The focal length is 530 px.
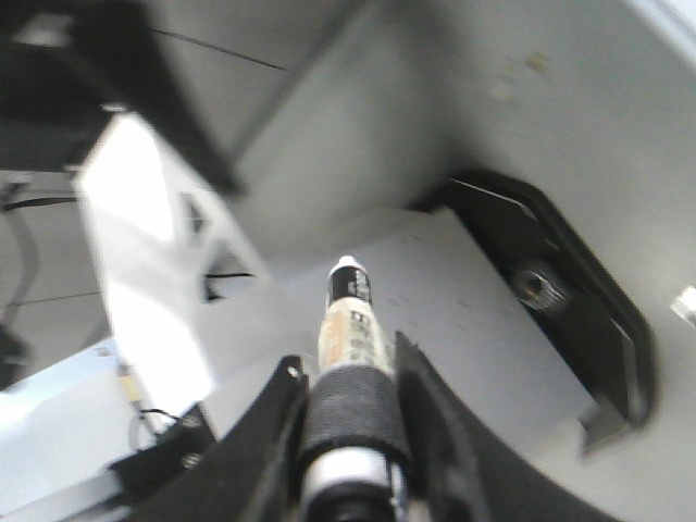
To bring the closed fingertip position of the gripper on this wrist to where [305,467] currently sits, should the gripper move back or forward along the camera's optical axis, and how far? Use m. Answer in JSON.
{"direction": "back", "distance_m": 0.040}

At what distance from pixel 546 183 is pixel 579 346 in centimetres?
29.4

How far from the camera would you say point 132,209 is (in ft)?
1.52

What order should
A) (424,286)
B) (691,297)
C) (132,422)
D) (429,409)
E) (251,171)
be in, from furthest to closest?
(251,171)
(691,297)
(424,286)
(132,422)
(429,409)

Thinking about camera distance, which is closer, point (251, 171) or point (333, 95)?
point (333, 95)

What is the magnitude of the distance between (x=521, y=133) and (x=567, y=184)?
124 millimetres

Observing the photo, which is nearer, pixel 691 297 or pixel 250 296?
pixel 250 296

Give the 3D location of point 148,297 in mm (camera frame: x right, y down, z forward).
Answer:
(-189, 47, 518)

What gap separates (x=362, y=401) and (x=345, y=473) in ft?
0.07

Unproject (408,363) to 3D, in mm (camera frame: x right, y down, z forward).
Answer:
(13, 24, 110)

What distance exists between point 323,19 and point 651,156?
68.4 centimetres

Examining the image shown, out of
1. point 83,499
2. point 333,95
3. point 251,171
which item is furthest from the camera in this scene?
point 251,171

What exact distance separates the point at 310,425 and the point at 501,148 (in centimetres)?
97.4

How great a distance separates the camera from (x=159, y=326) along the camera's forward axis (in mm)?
530

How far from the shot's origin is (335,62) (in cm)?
119.5

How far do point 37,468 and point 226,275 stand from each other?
0.25 m

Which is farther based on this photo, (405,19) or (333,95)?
(333,95)

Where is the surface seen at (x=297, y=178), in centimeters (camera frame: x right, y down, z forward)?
(-11.1, -16.4, 126.5)

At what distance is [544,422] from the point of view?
69.2 cm

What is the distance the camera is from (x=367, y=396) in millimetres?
93

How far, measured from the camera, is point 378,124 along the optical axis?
1.14 m

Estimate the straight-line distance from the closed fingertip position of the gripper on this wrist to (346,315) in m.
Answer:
0.03

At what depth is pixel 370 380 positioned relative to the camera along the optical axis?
0.10 meters

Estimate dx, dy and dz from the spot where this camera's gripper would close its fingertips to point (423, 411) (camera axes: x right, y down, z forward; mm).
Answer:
(11, -4, -23)

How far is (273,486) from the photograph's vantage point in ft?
0.23

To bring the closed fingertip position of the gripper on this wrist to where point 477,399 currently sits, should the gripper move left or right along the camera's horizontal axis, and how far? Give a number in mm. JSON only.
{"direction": "right", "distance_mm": 160}

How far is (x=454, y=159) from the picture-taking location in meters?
1.04
